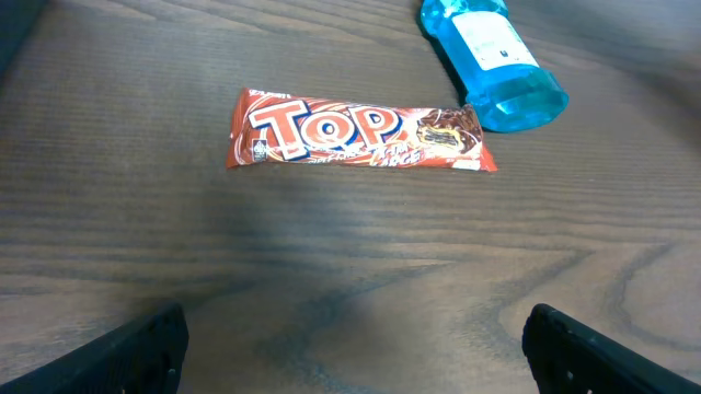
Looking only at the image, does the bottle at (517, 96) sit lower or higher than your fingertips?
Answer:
In the image, the bottle at (517, 96) appears higher than the fingertips.
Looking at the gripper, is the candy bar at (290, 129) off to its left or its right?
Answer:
Easy: left.
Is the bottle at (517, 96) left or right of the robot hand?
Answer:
Right!
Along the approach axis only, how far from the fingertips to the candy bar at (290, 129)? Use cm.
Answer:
13.3 cm along the approach axis.
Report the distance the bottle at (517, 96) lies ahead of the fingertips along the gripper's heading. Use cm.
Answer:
About 18.3 cm, forward only.
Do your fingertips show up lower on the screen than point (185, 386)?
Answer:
No.
